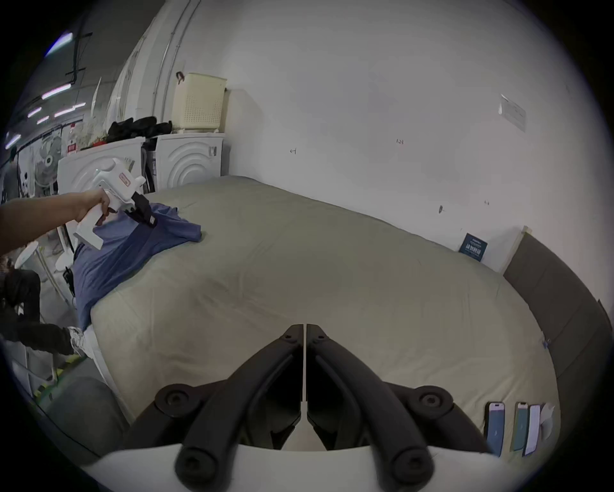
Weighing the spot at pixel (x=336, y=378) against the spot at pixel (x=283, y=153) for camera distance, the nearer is the spot at pixel (x=336, y=378).
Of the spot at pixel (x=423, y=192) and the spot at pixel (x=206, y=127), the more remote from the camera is the spot at pixel (x=206, y=127).
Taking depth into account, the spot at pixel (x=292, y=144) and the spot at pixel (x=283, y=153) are 8.7 centimeters apart.
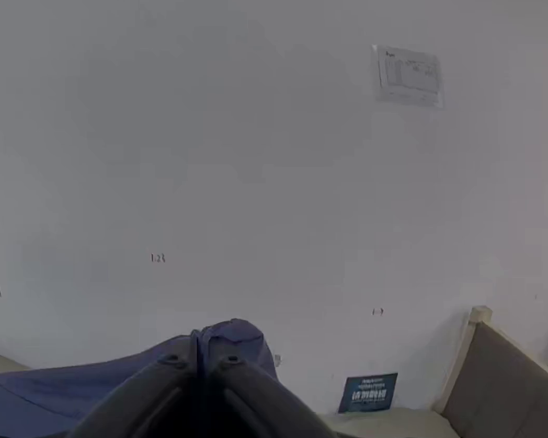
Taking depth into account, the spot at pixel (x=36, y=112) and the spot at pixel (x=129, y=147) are 30.5 centimeters apart.
